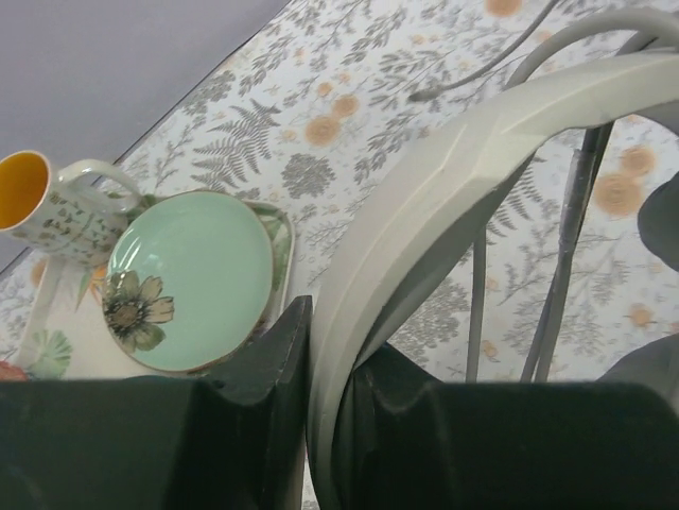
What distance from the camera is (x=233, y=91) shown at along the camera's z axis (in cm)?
53.5

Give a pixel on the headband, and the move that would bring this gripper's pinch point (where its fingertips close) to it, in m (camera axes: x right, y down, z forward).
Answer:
[424, 203], offset (0.021, -0.029, -0.064)

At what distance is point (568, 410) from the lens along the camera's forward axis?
0.032m

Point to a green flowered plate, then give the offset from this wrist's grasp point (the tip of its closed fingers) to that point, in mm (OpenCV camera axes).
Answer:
(192,281), offset (-150, 6, 303)

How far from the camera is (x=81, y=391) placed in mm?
33

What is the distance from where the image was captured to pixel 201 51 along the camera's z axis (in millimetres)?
544

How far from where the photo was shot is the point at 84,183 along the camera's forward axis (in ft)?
1.386

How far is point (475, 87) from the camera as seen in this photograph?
46.5 cm

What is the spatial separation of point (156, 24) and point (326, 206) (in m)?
0.297

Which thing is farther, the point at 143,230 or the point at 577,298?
the point at 143,230

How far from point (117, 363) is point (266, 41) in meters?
0.438

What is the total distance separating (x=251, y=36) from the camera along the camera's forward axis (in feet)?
1.894

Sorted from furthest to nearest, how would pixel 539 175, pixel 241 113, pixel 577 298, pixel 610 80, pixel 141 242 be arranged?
1. pixel 241 113
2. pixel 141 242
3. pixel 539 175
4. pixel 577 298
5. pixel 610 80

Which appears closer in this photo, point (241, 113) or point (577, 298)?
point (577, 298)

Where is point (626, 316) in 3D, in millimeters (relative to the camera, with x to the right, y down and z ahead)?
(266, 52, 370)

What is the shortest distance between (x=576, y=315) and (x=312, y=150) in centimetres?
32.3

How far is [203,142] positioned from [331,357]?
1.611ft

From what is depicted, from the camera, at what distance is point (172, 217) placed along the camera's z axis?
1.554 ft

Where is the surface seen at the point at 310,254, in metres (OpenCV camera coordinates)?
(-0.022, -0.005, 0.450)
